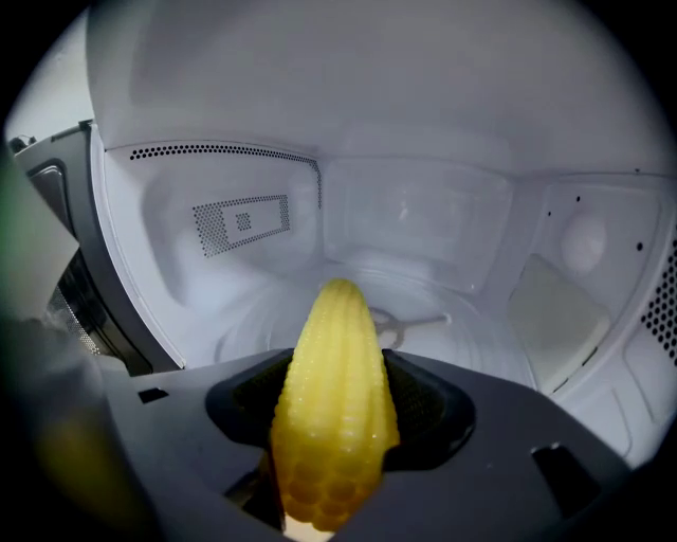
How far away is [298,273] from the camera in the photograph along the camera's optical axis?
0.247m

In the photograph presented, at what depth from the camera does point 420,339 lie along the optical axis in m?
0.141

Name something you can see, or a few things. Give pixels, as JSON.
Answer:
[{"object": "glass tray", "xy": [455, 312]}, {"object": "corn", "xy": [336, 393]}]

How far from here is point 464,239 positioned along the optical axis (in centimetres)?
19.5

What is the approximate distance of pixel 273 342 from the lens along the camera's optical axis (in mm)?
132

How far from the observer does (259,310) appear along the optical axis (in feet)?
0.554

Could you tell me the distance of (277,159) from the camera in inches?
6.74

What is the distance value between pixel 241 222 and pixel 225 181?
4.9 cm

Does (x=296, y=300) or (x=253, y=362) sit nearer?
(x=253, y=362)

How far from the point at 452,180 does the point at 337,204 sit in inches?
7.26

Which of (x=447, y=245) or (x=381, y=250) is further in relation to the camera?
(x=381, y=250)

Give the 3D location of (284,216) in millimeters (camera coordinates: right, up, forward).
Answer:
(-81, 78, 218)

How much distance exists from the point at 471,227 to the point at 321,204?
9.46 inches

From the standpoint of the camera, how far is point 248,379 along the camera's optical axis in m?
0.063

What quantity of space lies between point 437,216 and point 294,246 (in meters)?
0.224

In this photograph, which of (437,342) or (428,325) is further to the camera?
(428,325)

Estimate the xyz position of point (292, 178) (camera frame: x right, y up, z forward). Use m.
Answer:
(-0.069, 0.133, 0.207)

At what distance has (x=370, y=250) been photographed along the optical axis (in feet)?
0.898
